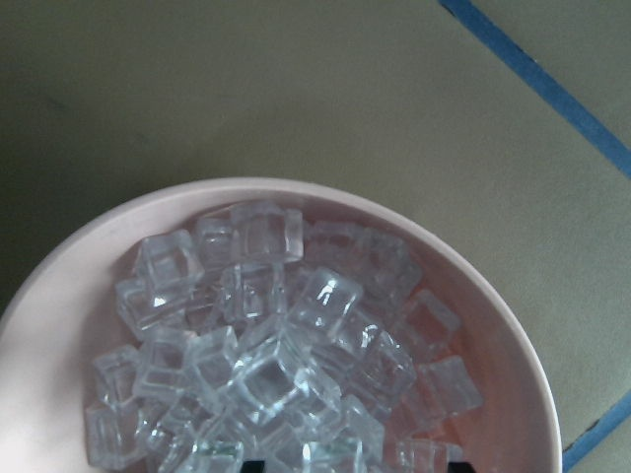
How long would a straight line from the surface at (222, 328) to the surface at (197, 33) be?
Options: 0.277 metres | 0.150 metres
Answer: 0.150 metres
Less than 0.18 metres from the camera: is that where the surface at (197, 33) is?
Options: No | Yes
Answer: No
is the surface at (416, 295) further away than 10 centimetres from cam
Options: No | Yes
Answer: Yes
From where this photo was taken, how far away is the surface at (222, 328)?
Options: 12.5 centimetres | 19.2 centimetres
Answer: 19.2 centimetres
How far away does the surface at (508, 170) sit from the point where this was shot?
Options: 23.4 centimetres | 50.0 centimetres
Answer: 23.4 centimetres
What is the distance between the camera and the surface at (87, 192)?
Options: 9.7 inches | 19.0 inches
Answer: 9.7 inches
